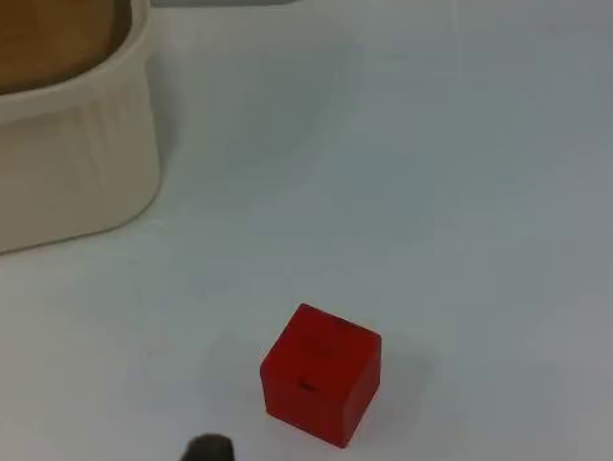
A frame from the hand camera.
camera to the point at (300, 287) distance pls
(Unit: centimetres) 49.6 cm
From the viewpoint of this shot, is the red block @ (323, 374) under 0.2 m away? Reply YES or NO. NO
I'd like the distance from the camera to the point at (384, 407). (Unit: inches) 17.0 in
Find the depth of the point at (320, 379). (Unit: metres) 0.393 m
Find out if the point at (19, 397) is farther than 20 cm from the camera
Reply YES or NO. YES
